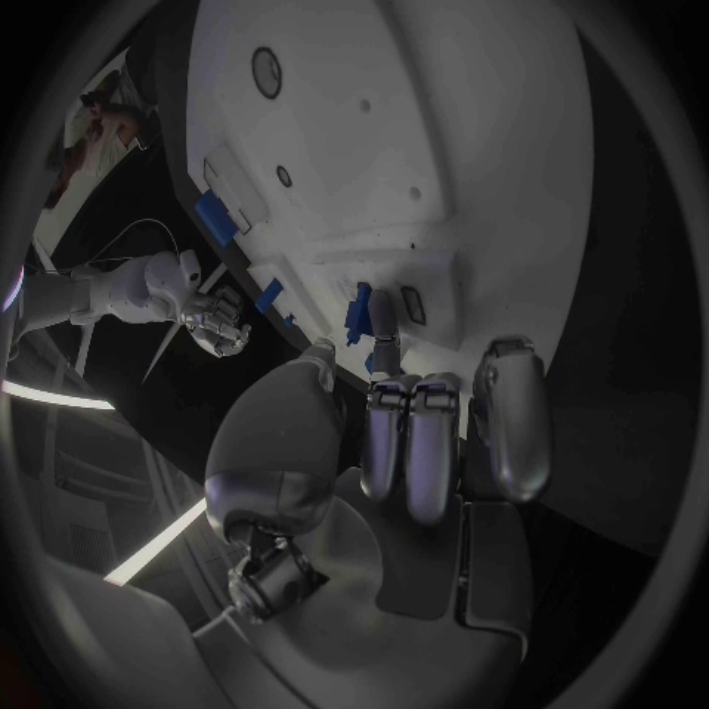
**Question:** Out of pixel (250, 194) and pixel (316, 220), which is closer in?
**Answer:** pixel (316, 220)

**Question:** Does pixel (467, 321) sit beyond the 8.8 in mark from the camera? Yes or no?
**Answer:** no

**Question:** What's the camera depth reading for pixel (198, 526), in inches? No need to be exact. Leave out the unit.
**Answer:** 57

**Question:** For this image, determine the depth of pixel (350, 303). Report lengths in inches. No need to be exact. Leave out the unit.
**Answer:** 5

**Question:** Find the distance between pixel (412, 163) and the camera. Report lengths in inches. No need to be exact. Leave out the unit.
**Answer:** 2

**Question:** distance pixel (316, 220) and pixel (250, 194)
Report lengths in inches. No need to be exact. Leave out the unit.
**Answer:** 3

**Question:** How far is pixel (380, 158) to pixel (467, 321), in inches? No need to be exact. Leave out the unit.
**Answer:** 3

